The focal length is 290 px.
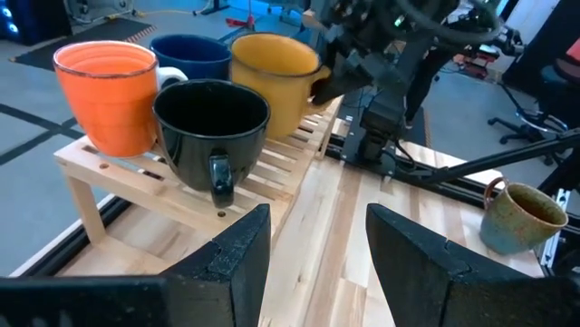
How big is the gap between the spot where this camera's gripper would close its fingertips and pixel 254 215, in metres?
0.028

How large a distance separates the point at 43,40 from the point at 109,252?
138.46 inches

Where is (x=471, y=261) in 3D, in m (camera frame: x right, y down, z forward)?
(0.039, 0.021, 0.064)

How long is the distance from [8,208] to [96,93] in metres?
1.676

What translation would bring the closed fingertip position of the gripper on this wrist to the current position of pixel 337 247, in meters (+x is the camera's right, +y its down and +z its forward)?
(0.068, 0.123, 0.405)

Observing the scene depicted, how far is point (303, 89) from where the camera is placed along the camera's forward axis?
36.5 cm

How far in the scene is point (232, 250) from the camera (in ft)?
0.228

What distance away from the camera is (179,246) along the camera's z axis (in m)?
0.454

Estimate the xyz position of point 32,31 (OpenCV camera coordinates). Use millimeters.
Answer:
(-2430, -1256, 2706)

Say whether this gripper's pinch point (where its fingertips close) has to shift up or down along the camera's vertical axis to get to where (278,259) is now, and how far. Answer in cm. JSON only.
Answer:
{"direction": "down", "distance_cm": 13.0}

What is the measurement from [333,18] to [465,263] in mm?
329

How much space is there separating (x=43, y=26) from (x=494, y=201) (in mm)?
3850

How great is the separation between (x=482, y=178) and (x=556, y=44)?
4.000m

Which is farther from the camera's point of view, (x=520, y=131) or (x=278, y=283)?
(x=520, y=131)

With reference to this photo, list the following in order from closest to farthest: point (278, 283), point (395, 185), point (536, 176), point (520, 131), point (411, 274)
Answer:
1. point (411, 274)
2. point (278, 283)
3. point (395, 185)
4. point (536, 176)
5. point (520, 131)

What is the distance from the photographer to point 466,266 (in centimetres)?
6.1

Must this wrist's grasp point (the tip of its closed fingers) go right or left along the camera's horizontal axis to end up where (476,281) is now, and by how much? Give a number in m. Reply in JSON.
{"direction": "right", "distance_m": 0.024}

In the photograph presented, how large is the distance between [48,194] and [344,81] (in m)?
1.773

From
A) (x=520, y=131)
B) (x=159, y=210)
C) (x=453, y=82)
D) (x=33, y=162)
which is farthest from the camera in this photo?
(x=453, y=82)

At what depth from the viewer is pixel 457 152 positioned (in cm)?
273.2

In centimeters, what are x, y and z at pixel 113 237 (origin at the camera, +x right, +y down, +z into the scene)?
(-27.2, 10.8, 44.1)

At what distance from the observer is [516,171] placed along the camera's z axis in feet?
8.723

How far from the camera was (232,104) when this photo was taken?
314mm

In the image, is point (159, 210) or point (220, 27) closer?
point (159, 210)

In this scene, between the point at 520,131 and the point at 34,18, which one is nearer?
the point at 34,18

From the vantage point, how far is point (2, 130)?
5.949 ft

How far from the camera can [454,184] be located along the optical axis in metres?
0.702
